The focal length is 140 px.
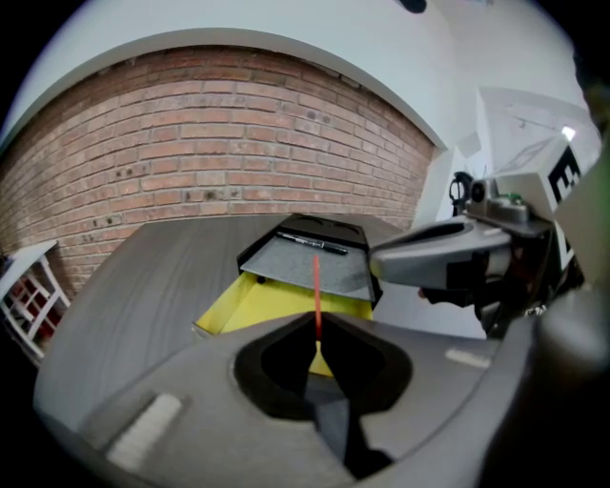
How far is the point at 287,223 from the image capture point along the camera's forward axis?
12.88 inches

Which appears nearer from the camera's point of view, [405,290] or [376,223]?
[405,290]

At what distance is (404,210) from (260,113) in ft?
3.727

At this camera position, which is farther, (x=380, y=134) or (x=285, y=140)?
(x=380, y=134)

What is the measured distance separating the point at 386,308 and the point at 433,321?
0.098m

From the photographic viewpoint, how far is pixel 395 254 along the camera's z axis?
9.6 cm

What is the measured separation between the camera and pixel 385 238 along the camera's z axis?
0.526 metres

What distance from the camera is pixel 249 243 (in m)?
0.368

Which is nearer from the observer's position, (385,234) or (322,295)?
(322,295)

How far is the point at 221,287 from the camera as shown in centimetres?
22.4

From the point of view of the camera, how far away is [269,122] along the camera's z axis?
0.432 m

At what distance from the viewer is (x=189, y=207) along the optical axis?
0.444 m

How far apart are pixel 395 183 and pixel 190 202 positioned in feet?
3.664

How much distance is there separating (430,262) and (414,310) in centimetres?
21.3

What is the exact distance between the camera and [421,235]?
109mm

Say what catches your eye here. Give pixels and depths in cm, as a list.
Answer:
- black tray (353, 281): 20.0 cm
- yellow box (251, 306): 19.8 cm

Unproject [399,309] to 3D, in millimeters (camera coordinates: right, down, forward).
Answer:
(163, 123, 220)

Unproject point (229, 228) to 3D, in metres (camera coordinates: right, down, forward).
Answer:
(-0.265, -0.043, 0.435)
